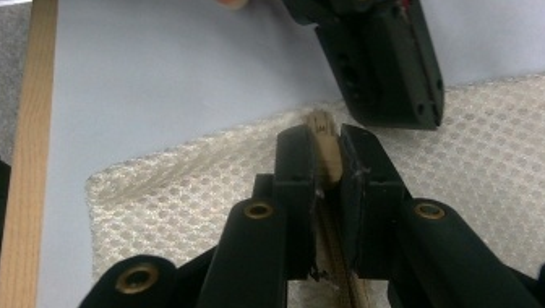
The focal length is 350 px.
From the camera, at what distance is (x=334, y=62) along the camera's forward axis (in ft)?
0.303

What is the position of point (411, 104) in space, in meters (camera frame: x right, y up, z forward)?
(0.036, 0.013, 0.090)

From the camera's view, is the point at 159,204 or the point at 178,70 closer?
the point at 159,204

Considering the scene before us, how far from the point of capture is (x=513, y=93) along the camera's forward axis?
113 millimetres

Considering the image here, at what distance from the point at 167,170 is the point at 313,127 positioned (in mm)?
48

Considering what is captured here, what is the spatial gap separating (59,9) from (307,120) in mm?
122

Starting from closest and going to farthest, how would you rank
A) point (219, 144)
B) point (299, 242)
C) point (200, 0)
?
point (299, 242), point (219, 144), point (200, 0)

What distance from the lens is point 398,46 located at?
0.083 metres

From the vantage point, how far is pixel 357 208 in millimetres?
73

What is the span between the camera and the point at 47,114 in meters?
0.153

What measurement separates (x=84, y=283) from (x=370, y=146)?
0.306 ft

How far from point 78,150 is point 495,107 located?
142 millimetres

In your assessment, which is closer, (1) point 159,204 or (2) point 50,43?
(1) point 159,204

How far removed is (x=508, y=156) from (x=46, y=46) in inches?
7.72

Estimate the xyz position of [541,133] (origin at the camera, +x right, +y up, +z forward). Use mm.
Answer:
(85, 6, 107)

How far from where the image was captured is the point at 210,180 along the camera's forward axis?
0.113 meters

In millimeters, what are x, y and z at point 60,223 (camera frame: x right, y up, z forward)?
(-67, -22, 115)

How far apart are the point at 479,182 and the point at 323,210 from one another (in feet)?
0.174

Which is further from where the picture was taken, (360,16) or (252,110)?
(252,110)

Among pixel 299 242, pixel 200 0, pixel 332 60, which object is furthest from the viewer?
pixel 200 0

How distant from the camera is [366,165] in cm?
7.6

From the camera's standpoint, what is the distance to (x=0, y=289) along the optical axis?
5.07 inches

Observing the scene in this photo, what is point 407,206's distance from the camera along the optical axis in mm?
68
